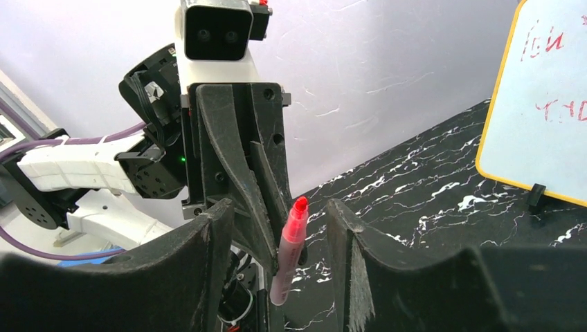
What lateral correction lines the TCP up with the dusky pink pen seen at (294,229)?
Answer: right 0.8 cm
